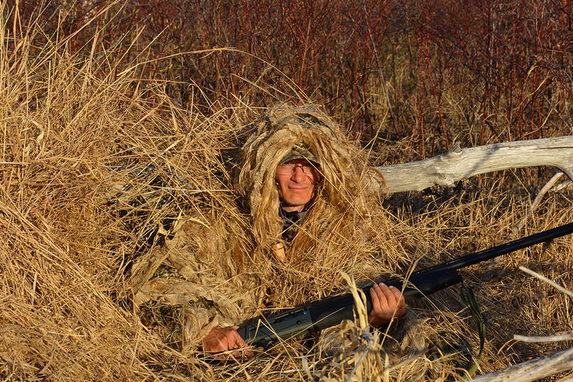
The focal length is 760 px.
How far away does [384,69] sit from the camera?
22.9 feet

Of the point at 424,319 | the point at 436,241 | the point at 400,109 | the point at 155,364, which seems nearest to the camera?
the point at 155,364

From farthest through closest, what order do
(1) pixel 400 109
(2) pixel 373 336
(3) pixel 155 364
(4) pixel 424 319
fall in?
(1) pixel 400 109 > (4) pixel 424 319 > (3) pixel 155 364 > (2) pixel 373 336

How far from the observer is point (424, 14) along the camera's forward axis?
22.0ft

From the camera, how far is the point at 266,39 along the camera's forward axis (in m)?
5.87

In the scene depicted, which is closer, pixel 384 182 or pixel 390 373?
pixel 390 373

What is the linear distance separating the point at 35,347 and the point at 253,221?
4.52 ft

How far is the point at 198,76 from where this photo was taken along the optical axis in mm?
5948

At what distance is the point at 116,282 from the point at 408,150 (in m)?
2.81

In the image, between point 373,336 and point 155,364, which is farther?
point 155,364

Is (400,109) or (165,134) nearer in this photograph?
(165,134)

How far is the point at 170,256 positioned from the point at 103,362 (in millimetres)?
846

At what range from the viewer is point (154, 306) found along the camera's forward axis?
3477mm

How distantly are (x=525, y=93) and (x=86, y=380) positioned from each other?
3.73m

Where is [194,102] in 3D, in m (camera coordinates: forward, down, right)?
(5.80, -0.66, -0.68)

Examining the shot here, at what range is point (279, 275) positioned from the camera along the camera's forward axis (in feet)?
12.9

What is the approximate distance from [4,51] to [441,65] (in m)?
3.81

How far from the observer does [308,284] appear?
12.9ft

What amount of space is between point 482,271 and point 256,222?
141 centimetres

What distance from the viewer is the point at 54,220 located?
329 centimetres

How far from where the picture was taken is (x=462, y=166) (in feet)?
13.4

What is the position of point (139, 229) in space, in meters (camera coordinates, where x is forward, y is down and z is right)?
(3.76, 0.19, -0.72)

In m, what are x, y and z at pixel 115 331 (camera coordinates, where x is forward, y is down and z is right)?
(3.11, 0.57, -0.70)
